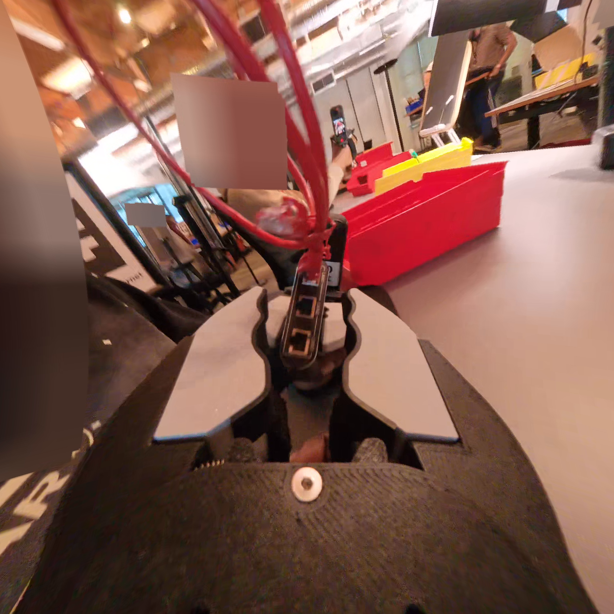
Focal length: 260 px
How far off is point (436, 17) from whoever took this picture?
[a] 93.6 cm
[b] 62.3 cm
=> b
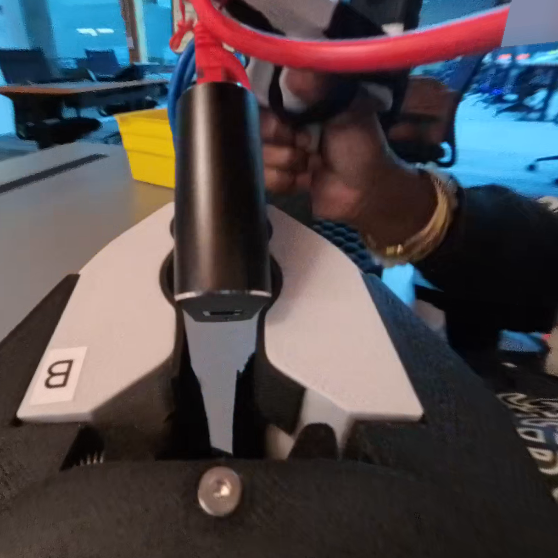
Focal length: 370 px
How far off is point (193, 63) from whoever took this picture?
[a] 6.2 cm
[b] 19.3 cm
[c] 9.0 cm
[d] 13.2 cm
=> d
